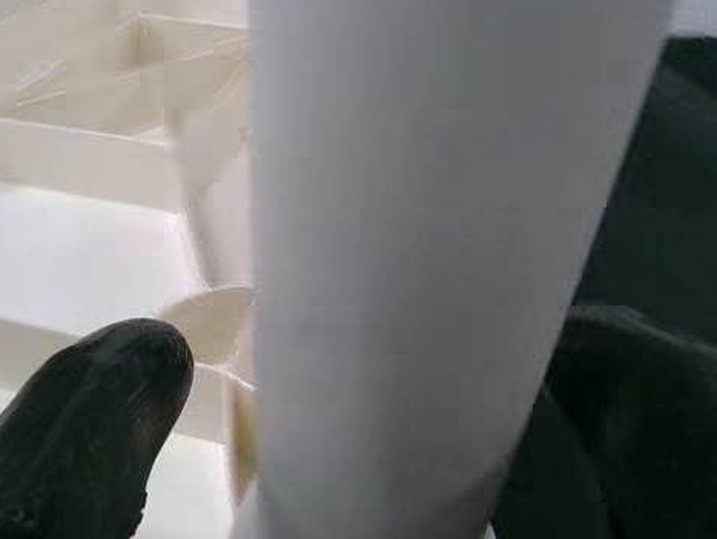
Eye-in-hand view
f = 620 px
Is it the surface at (642, 335) or the leg at pixel (435, 189) that's farther from the camera?
Answer:
Ranking the surface at (642, 335) and the leg at pixel (435, 189) by depth, the farther comes out as the surface at (642, 335).
i need the depth for the surface at (364, 272)
A rough figure will do.
Answer:
By my estimate, the surface at (364, 272) is 6 cm from the camera.
Need depth of the surface at (453, 168) from the camera. A rough figure will do.
Answer:
The distance between the lens and the surface at (453, 168) is 5 cm.
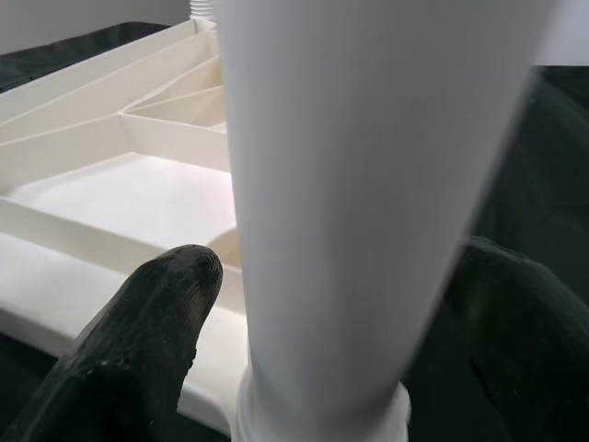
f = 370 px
i need the depth for the surface at (275, 323)
A rough figure will do.
Answer:
By my estimate, the surface at (275, 323) is 7 cm from the camera.
Need depth of the surface at (514, 349) from the camera. A rough figure will do.
Answer:
The distance between the lens and the surface at (514, 349) is 7 cm.
